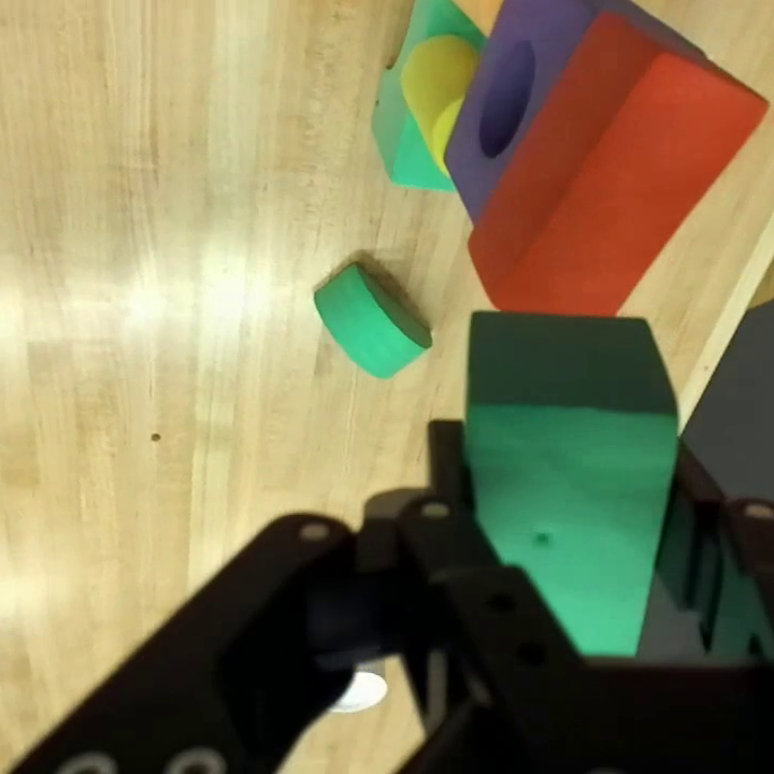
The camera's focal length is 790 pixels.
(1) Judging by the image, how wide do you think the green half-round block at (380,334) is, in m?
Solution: 0.046
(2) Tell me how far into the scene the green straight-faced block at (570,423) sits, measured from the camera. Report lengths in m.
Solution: 0.146
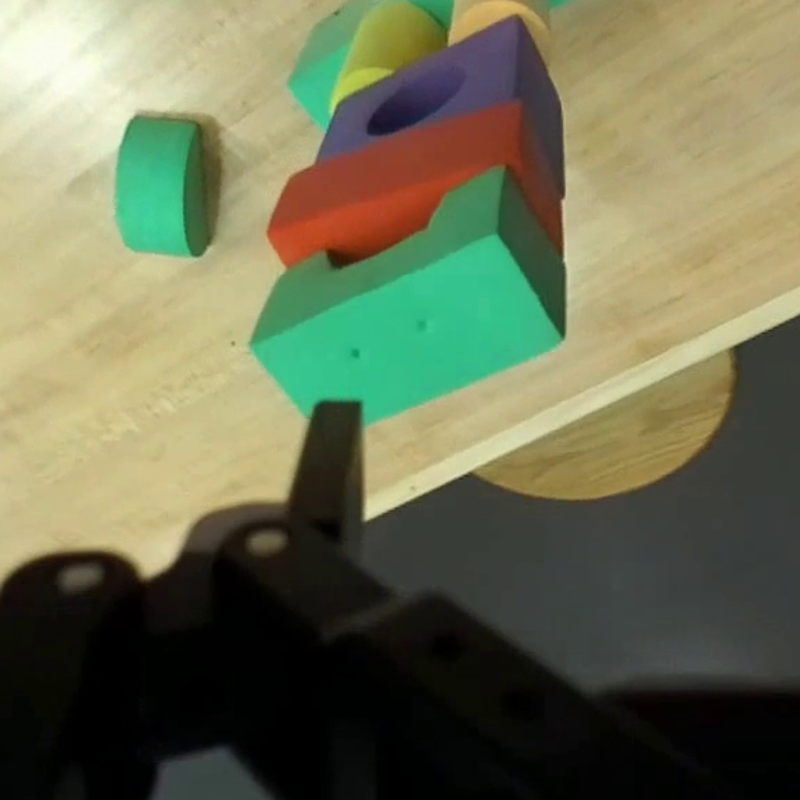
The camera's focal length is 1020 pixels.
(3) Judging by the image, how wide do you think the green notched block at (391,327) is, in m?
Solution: 0.041
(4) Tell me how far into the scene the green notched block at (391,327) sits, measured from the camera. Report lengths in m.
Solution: 0.257
